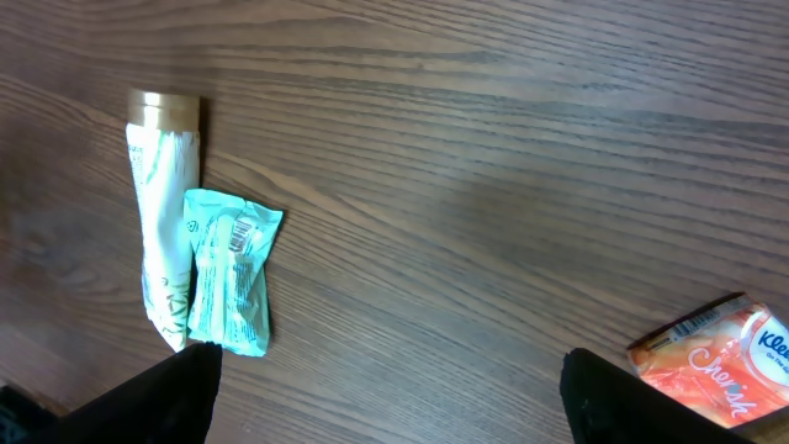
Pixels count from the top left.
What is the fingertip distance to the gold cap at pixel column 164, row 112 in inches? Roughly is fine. 11 in
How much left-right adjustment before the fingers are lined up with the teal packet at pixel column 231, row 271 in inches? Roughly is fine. 5 in to the left
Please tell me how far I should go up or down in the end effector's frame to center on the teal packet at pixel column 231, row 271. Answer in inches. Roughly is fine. 4 in down
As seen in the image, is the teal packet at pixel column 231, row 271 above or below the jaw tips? Above
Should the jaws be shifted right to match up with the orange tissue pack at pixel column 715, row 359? Yes
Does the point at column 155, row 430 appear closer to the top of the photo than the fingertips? No
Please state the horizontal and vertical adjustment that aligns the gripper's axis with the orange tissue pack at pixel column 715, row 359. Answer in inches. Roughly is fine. 7 in to the right and 3 in down
